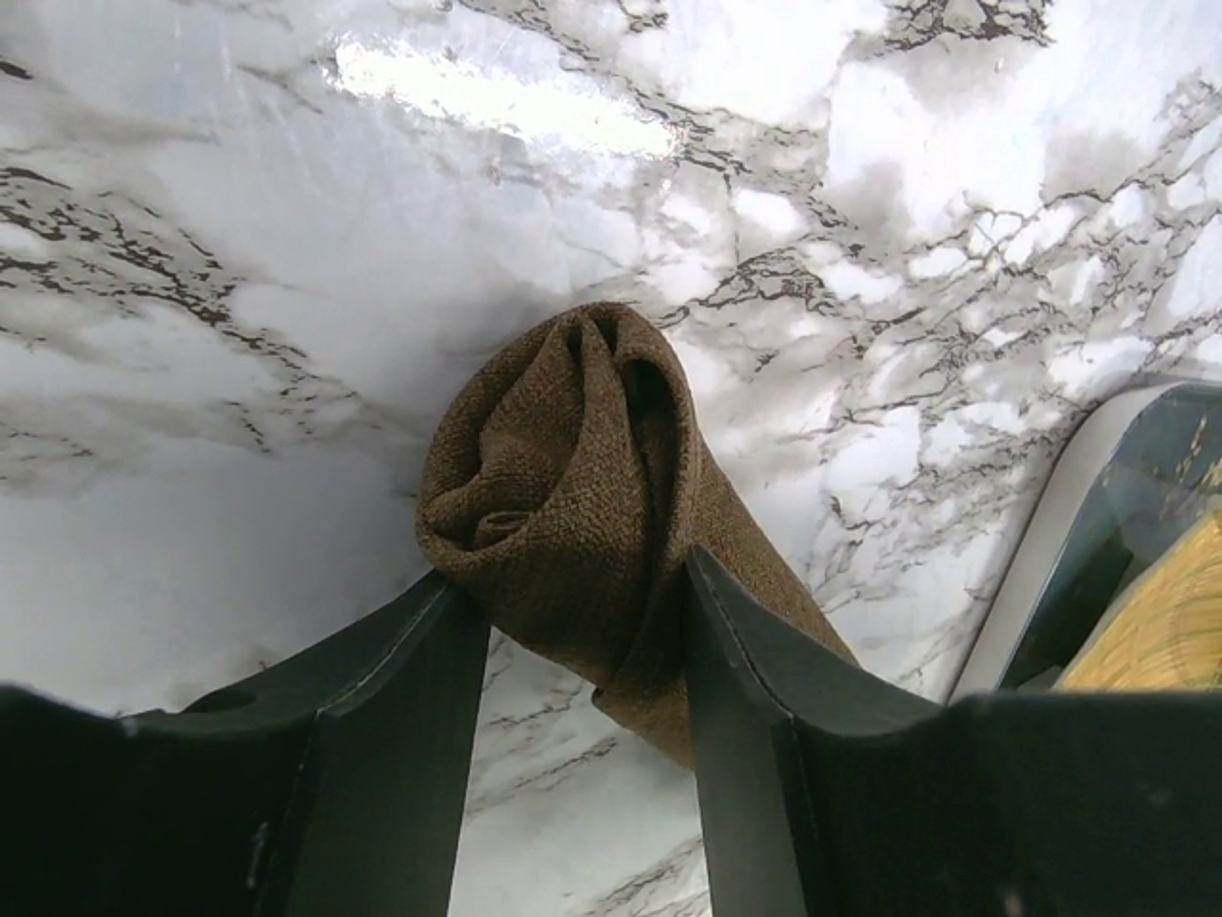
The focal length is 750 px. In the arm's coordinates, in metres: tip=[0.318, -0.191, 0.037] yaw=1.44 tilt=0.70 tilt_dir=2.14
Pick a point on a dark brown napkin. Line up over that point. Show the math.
Dark brown napkin: at (569, 488)
Going straight down, the gripper lands at: (584, 561)
Gap right in the image ≈ -0.010 m
Gap up in the image ≈ 0.025 m
Image right, in the arm's axes = (cos(yaw), sin(yaw)) = (cos(1.44), sin(1.44)) = (0.130, 0.991)
Image up, in the arm's axes = (-sin(yaw), cos(yaw)) = (-0.991, 0.130)
Move = gap right × image right + gap up × image up = -0.010 × (0.130, 0.991) + 0.025 × (-0.991, 0.130) = (-0.026, -0.007) m
Goal = tip + move = (0.318, -0.191) + (-0.026, -0.007) = (0.292, -0.198) m
Distance to move = √((-0.026)² + (-0.007)²) = 0.027 m
Lined up to begin with (within 0.02 m)? 0.027 ≥ 0.02, so no
